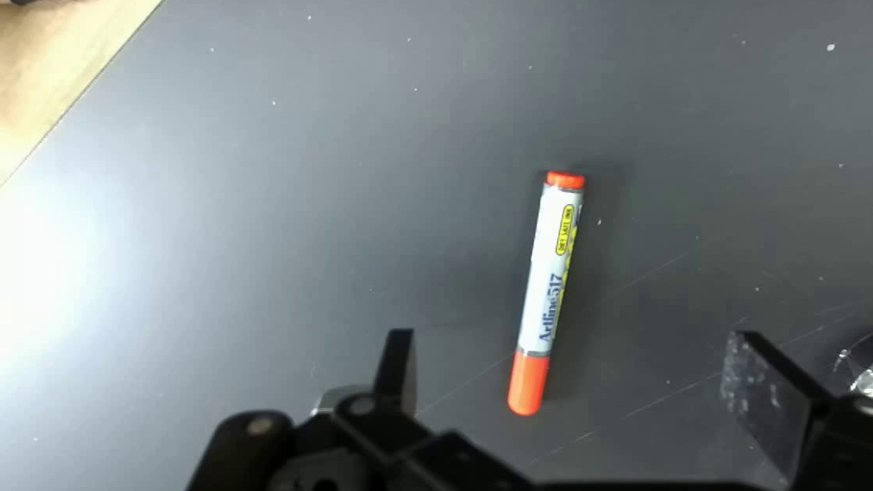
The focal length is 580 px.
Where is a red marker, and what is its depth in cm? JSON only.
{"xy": [547, 292], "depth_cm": 28.1}
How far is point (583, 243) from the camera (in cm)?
29.0
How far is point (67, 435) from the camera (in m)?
0.368
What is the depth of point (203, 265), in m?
0.318
